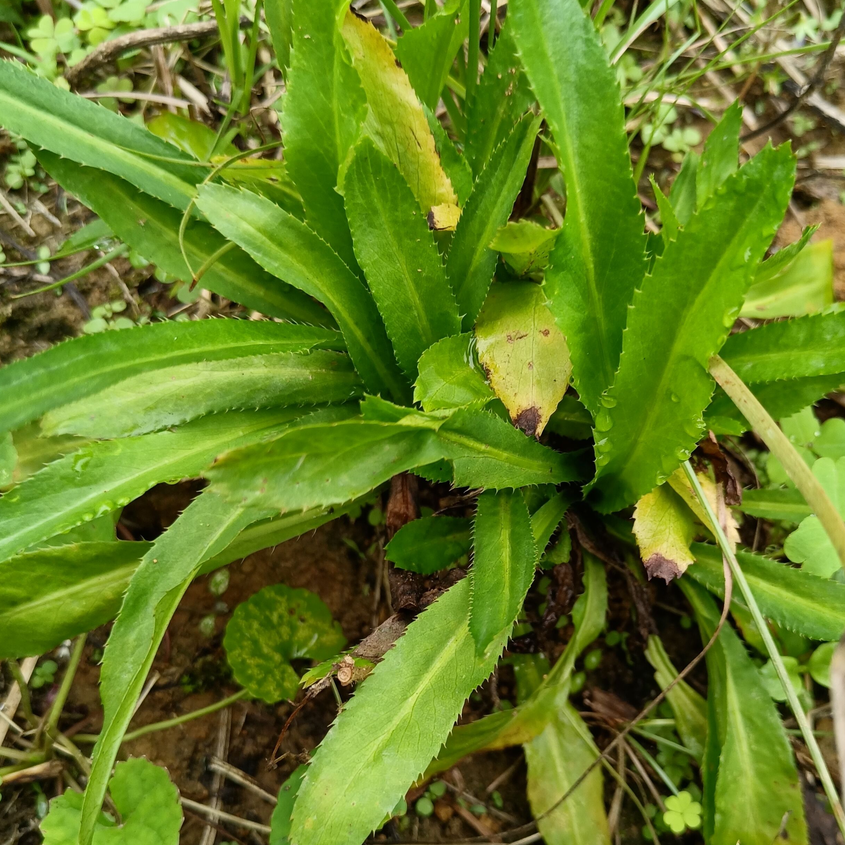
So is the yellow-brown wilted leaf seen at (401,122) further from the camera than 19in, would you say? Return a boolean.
False
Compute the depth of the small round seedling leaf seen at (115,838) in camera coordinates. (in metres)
Approx. 0.298m
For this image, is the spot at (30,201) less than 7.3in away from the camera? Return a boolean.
False
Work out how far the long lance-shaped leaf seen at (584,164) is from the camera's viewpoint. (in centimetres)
Approx. 26.2cm
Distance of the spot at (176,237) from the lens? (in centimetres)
Approx. 30.3cm
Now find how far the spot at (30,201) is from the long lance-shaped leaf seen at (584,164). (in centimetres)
Approx. 21.3cm
